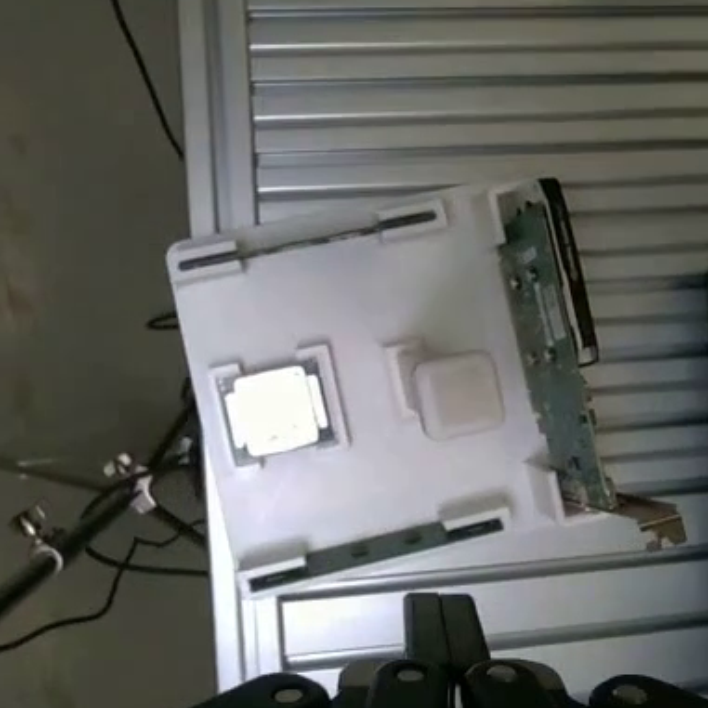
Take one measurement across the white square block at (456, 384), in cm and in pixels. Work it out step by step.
Real size ≈ 2.8 cm
Edges: (450, 355), (467, 433)
Apparent size = √((467 - 450)² + (433 - 355)²) = 80 px
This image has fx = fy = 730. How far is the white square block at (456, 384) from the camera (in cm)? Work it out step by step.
Distance from the camera = focal length · real size / apparent size = 730 · 2.8 / 80 = 25.5 cm
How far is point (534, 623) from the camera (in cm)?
41.4
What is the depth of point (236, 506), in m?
0.39
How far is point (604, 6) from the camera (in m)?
0.42
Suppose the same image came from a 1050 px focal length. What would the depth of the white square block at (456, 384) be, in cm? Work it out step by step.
Distance from the camera = focal length · real size / apparent size = 1050 · 2.8 / 80 = 36.8 cm
